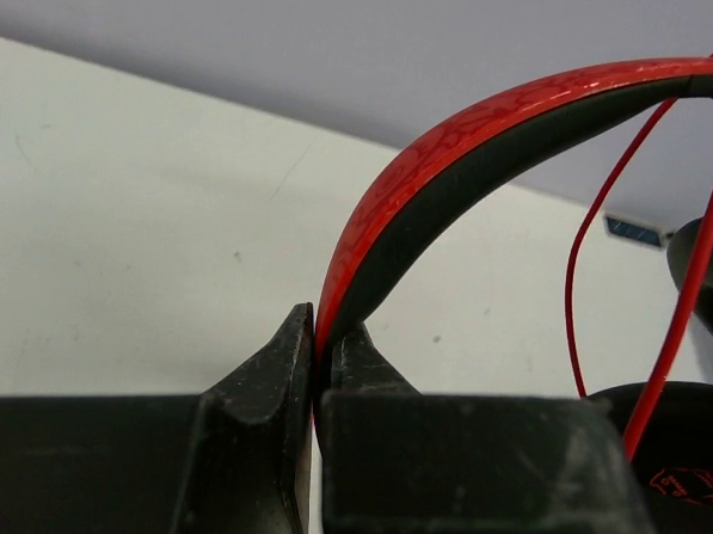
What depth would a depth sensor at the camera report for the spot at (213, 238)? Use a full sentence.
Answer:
Along the camera's viewing axis, the spot at (213, 238) is 0.409 m out.
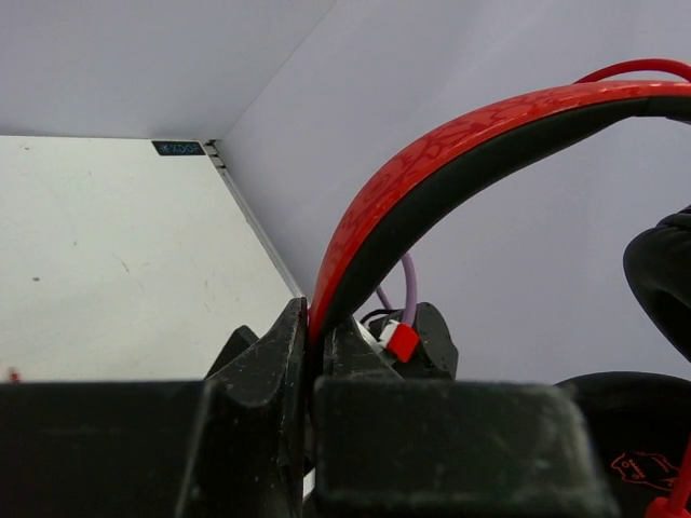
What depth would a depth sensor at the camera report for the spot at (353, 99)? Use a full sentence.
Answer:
Along the camera's viewing axis, the spot at (353, 99) is 0.743 m out.
